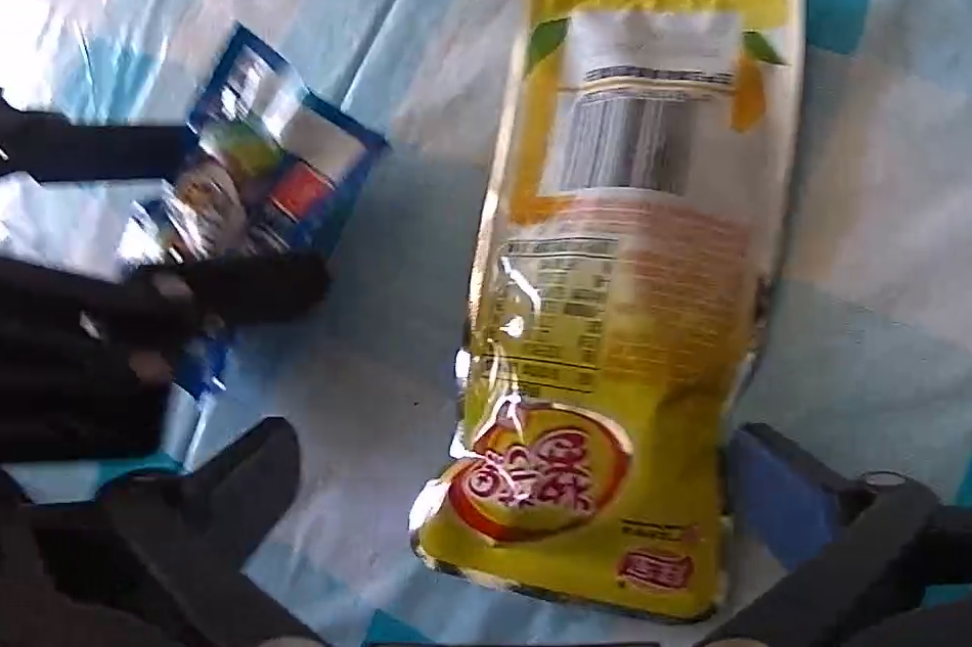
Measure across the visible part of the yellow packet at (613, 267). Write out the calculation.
Physical size ~ 6.6 cm
Endpoints: (478, 245), (768, 293)
Size in the image = sqrt((768 - 478)**2 + (293 - 245)**2) = 294 px
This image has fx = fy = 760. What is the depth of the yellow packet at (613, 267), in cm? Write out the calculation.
Distance = focal length * physical size / size in the image = 760 * 6.6 / 294 = 17.1 cm
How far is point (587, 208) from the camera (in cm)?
16.7
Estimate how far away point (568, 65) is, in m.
0.180
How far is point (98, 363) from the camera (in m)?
0.115
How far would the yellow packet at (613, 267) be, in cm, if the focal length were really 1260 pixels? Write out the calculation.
Distance = focal length * physical size / size in the image = 1260 * 6.6 / 294 = 28.3 cm
